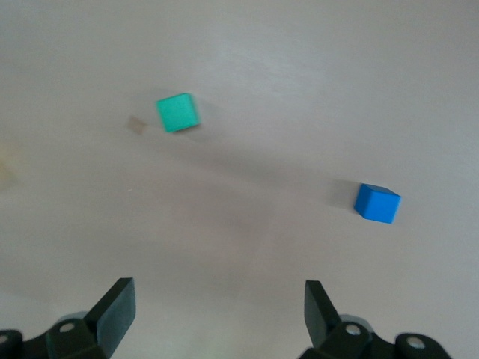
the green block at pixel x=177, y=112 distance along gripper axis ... 11.3 inches
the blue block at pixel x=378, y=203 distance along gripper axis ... 11.9 inches
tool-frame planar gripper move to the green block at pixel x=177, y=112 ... 3.2 inches to the left, 5.1 inches up
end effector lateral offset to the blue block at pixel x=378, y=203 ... 9.3 inches to the right
